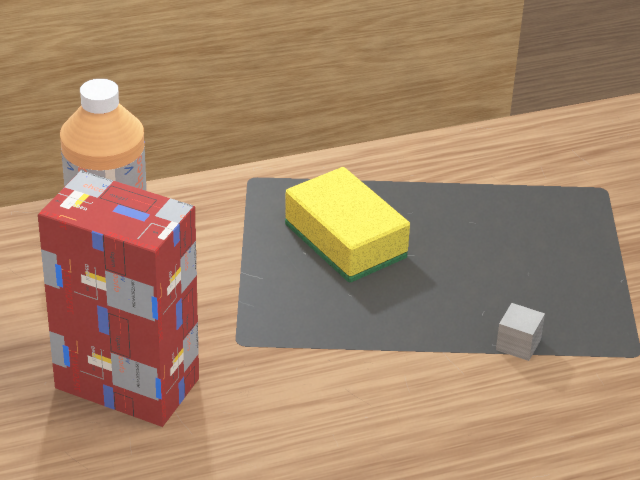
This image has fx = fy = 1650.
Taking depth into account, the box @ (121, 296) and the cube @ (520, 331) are 0.3 metres apart.
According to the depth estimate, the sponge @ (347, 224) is 1.3 metres from the camera.
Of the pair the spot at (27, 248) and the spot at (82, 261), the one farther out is the spot at (27, 248).
